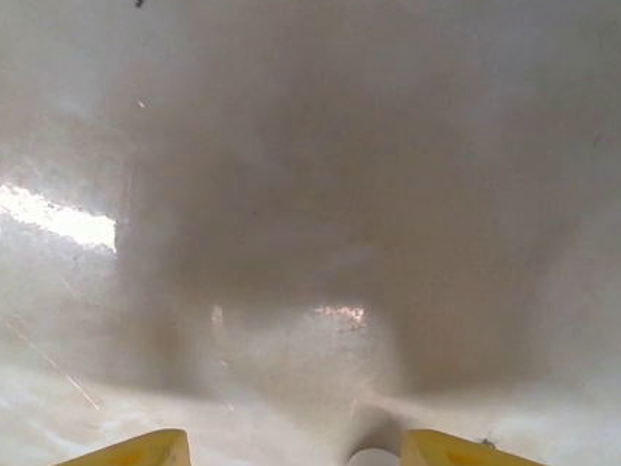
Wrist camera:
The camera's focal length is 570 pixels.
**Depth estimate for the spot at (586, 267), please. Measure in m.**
0.093 meters.

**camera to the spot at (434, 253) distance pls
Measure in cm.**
9.2 centimeters.

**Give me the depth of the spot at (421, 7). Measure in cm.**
7.7 centimeters.

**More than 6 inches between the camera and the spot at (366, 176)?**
No.

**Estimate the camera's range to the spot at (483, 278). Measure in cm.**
9.4 centimeters.

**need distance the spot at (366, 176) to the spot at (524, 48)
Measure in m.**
0.028 meters.

